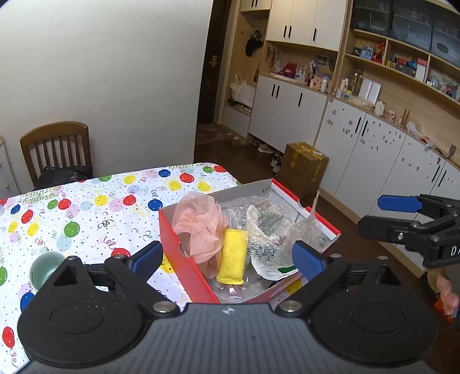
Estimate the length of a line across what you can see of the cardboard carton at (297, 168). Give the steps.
Actual span ≈ 43.0 cm
Edges: (281, 162), (322, 178)
Apparent span = √((322 - 281)² + (178 - 162)²) = 44 px
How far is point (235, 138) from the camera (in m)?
2.724
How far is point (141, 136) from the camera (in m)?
1.238
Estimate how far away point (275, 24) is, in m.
1.888
